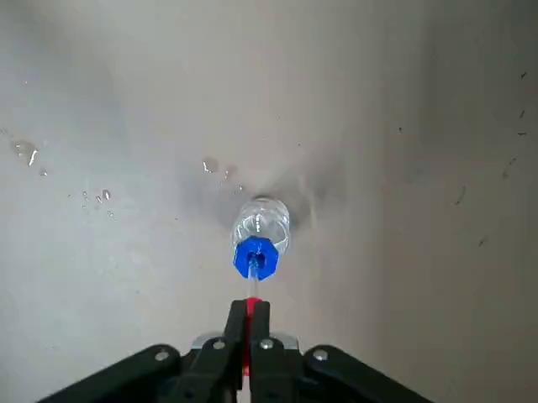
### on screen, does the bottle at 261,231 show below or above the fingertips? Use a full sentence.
In the picture, the bottle at 261,231 is above the fingertips.

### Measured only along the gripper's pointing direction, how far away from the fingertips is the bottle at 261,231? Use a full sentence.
The axial distance from the jaws to the bottle at 261,231 is 0.128 m.

